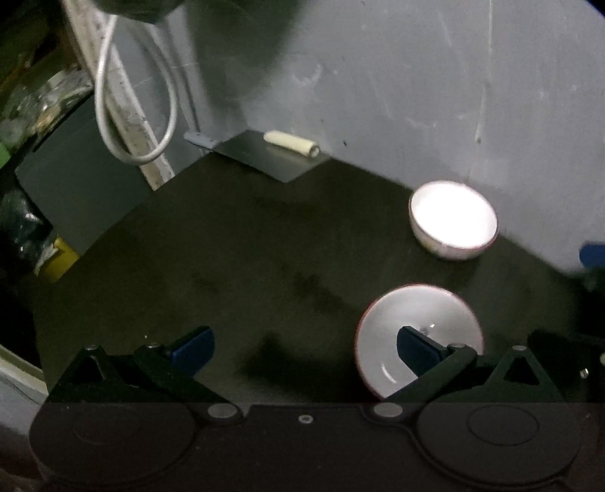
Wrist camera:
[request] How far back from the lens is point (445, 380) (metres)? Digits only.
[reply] 0.070
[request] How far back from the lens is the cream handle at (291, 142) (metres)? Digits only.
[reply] 0.371
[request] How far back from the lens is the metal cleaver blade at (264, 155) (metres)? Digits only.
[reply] 0.383
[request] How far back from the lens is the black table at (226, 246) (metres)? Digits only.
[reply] 0.291
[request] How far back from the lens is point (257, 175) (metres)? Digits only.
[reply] 0.362
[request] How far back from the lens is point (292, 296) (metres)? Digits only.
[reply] 0.245
